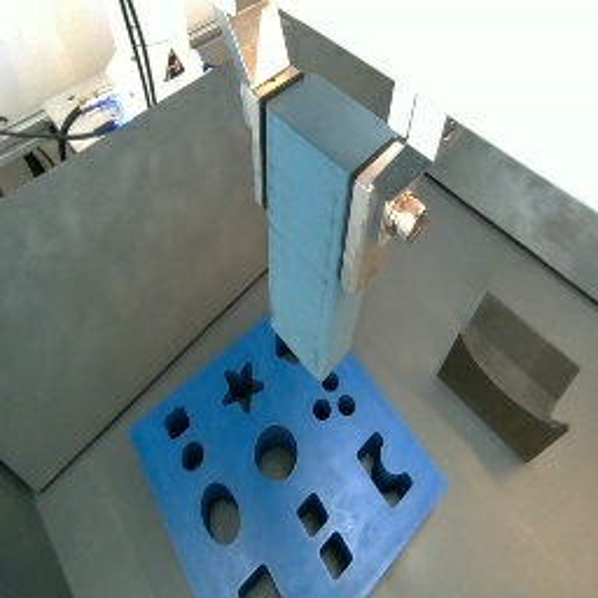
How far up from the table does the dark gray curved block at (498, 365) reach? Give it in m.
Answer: 0.064 meters
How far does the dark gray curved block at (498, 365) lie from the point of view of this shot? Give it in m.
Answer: 0.460 meters
